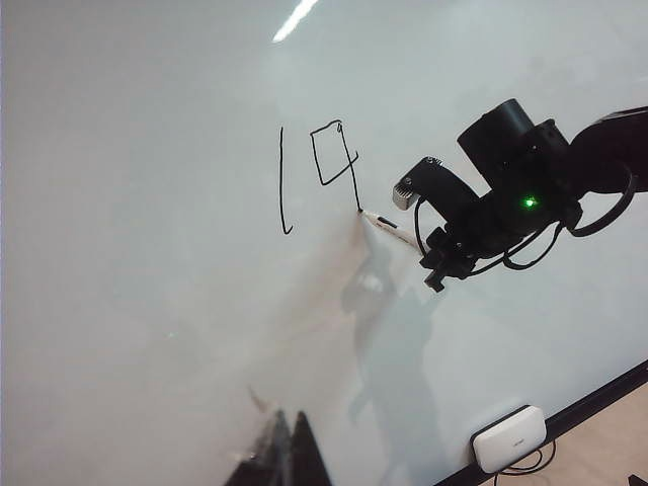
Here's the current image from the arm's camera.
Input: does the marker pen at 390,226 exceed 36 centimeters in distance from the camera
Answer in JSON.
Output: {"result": true}
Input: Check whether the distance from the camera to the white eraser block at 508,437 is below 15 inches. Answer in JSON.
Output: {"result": false}
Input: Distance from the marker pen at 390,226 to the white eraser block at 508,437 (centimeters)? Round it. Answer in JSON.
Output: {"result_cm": 39}
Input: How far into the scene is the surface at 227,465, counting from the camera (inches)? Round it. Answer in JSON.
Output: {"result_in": 23}
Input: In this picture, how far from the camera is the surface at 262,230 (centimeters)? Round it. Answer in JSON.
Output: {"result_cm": 57}
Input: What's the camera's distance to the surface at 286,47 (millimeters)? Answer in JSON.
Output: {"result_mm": 551}
